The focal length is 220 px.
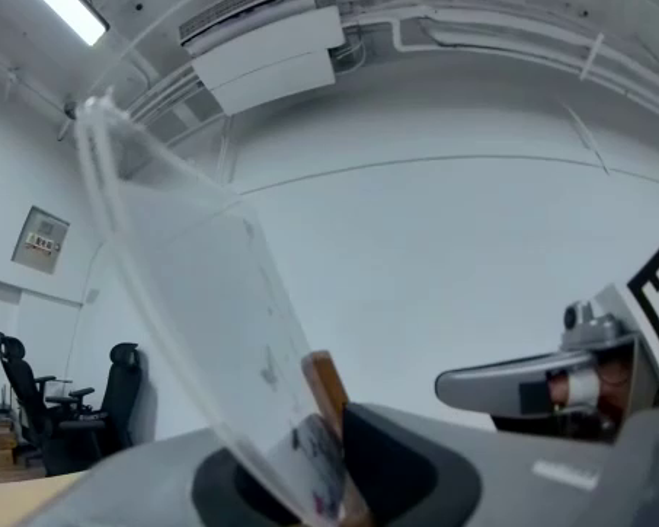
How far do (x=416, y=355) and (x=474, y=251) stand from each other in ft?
1.670

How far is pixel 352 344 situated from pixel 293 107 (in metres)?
1.829

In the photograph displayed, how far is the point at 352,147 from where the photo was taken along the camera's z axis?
4.110 feet

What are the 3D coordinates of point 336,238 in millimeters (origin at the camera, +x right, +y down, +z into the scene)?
(35, -121, 1039)

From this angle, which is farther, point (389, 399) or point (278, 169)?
point (278, 169)

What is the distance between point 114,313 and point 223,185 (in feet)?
4.538

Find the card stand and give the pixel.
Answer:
(213, 307)

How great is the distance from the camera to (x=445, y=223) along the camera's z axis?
36.84 inches

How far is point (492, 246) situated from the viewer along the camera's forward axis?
84.5 cm

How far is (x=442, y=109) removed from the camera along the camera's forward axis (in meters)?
1.231

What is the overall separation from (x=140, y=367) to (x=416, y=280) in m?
1.601

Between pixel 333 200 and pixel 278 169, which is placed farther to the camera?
pixel 278 169

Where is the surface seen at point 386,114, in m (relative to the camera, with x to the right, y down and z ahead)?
(0.373, -0.986, 1.318)

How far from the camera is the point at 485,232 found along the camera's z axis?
0.875m

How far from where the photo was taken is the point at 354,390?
2.512 feet

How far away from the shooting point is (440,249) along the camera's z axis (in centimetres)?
89.8

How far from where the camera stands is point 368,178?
1.128 metres
